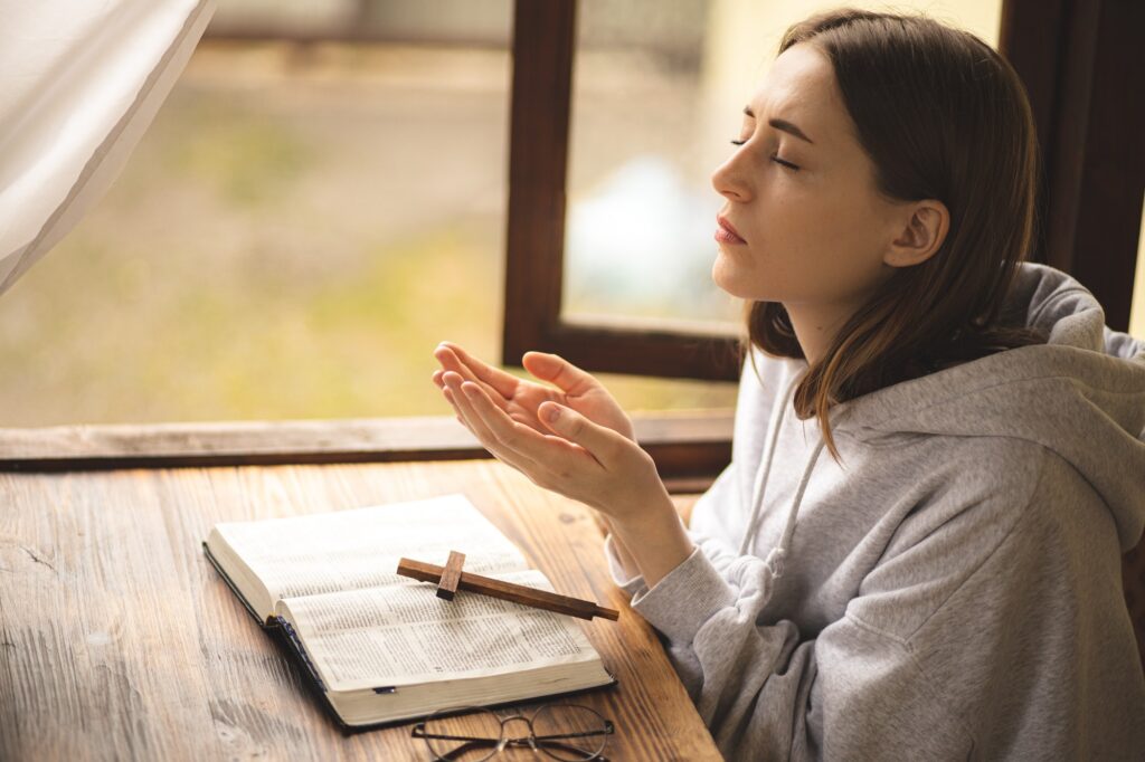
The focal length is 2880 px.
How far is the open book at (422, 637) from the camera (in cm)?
216.0
